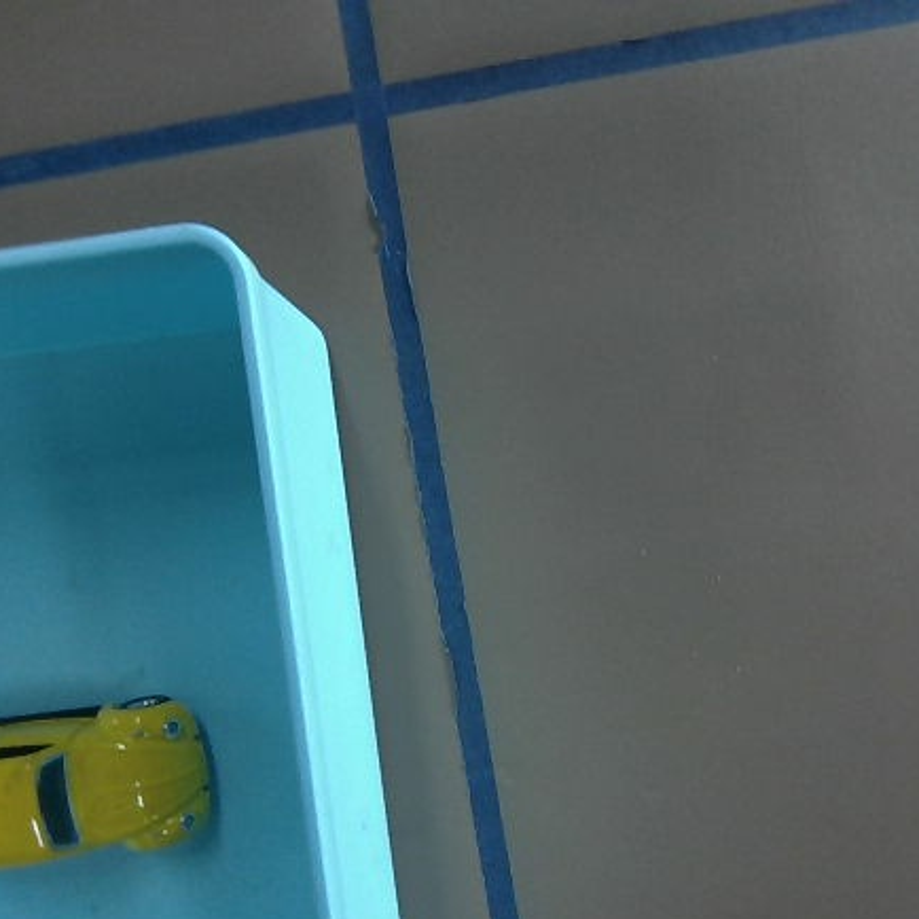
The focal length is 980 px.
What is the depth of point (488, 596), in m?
0.338
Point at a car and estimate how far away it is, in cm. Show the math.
Position in the image: (32, 788)
Edges: (39, 715), (60, 858)
Size in pixels = sqrt((60 - 39)^2 + (858 - 715)^2) = 145 px
Physical size ≈ 4.9 cm
Distance from the camera = focal length * physical size / size in pixels = 980 * 4.9 / 145 = 33.1 cm
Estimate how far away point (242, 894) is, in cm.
34.9
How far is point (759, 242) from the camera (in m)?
0.326
